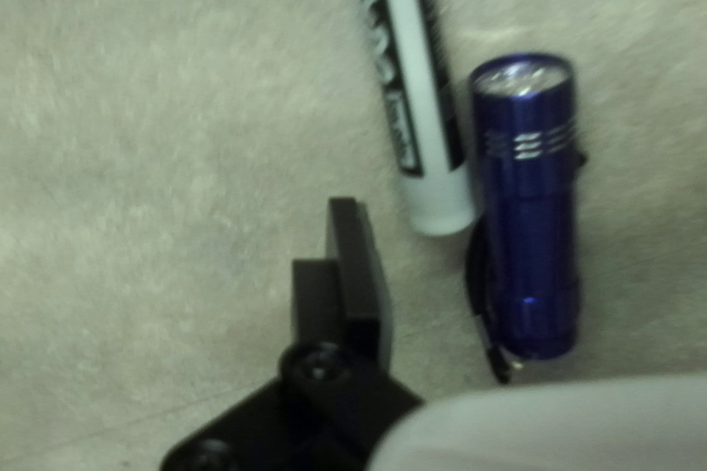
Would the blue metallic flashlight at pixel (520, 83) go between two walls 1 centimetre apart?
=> nope
